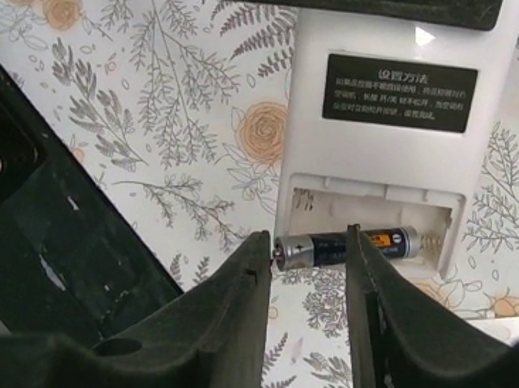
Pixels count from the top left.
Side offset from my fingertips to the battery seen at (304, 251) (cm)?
left by 0.1
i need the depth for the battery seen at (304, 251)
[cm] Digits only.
15.3
